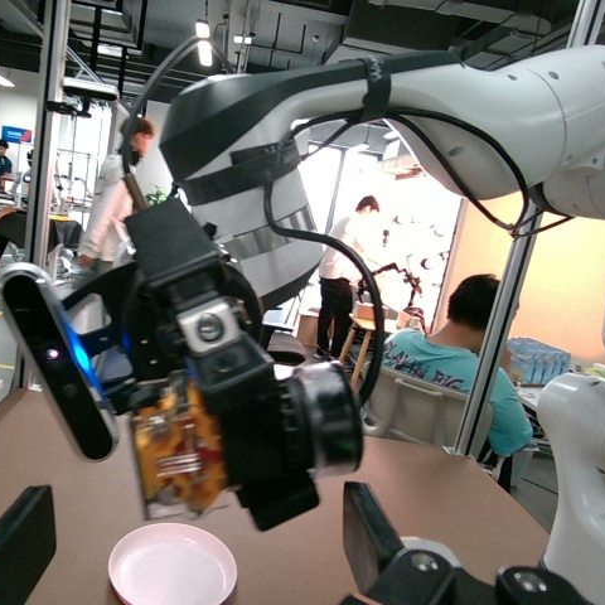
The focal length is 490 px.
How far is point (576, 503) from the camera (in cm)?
60.5
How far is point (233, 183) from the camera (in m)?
0.36
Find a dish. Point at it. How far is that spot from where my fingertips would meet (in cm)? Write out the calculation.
Where the fingertips would meet: at (201, 492), depth: about 16.4 cm
Dish: at (165, 564), depth: about 72.1 cm
Ahead = object depth - fingertip depth = 72.1 - 16.4 = 55.7 cm
Right of the fingertips: about -8.8 cm
Down from the fingertips: about 31.8 cm
Total distance = sqrt(ahead^2 + right^2 + down^2) = sqrt(55.7^2 + (-8.8)^2 + 31.8^2) = 64.7 cm
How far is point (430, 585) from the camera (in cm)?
9.7
